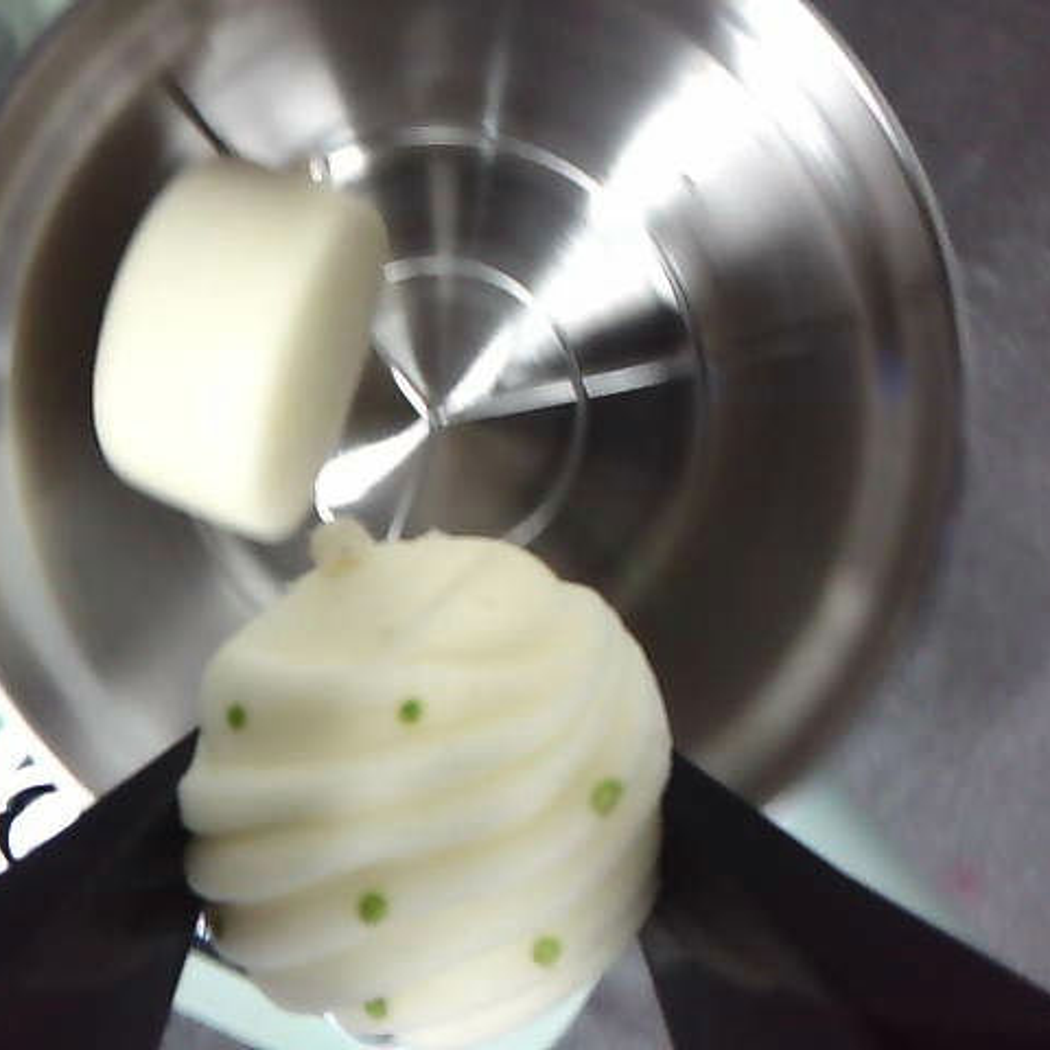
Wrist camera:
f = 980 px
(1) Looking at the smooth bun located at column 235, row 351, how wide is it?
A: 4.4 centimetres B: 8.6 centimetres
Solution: A
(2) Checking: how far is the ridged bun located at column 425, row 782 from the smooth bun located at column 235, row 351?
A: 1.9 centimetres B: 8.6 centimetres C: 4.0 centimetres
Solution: B
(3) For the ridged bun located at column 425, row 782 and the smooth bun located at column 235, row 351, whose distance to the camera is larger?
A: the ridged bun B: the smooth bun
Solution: B
